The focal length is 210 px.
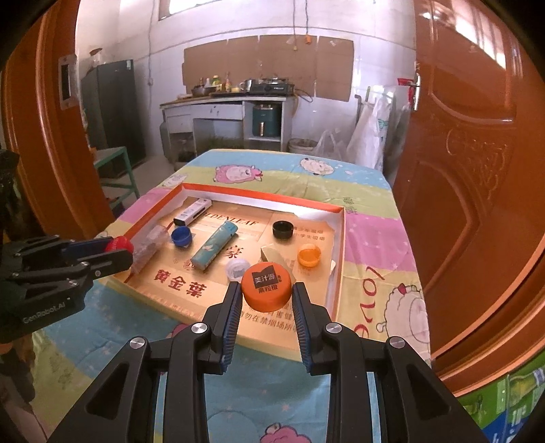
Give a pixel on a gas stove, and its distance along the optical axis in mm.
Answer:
(270, 88), 1301 mm

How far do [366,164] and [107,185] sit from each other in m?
2.27

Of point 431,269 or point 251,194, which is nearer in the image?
point 251,194

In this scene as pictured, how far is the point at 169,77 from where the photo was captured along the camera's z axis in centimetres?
179.7

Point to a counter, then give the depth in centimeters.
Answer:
(224, 99), 140.5 centimeters

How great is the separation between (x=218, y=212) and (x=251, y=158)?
0.27m

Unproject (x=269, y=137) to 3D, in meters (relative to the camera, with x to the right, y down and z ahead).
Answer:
(0.006, -0.818, 1.662)

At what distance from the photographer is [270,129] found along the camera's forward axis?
161.8 centimetres

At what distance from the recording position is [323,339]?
0.08m

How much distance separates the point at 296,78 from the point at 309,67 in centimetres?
17.7

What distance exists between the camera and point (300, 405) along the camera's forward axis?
13.7 cm

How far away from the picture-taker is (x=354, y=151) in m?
1.30

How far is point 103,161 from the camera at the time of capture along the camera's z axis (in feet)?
3.53

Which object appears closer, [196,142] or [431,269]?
[431,269]

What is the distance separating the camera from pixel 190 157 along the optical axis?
1.96 metres

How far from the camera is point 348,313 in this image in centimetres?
21.2

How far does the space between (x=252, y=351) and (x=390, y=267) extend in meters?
0.22

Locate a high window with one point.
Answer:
[191, 4]

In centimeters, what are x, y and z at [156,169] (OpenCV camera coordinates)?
(-131.3, -74.8, 214.4)

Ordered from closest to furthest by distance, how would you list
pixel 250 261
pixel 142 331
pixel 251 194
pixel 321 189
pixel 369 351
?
pixel 369 351
pixel 142 331
pixel 250 261
pixel 251 194
pixel 321 189
